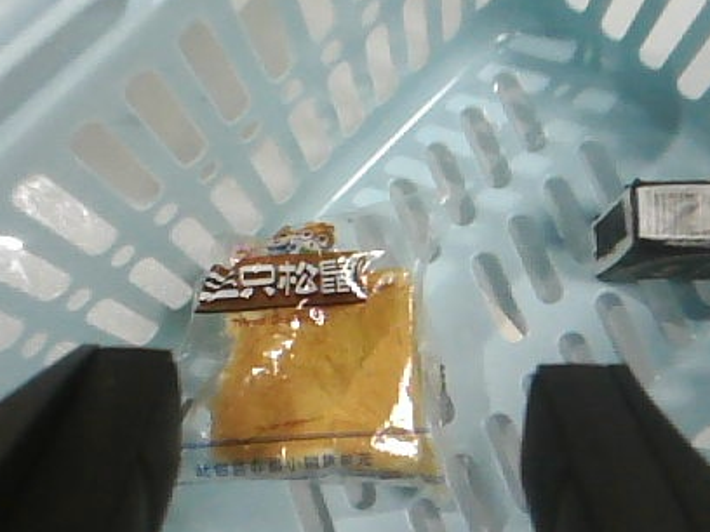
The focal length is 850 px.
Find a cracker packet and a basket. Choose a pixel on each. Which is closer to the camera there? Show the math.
Cracker packet: pixel (310, 383), depth ~ 29.3 cm
Basket: pixel (472, 35), depth ~ 36.3 cm
Comparison: 29.3 < 36.3
Closer to the camera: cracker packet
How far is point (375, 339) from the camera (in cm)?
29.7
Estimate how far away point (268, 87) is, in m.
0.271
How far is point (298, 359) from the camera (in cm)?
29.5
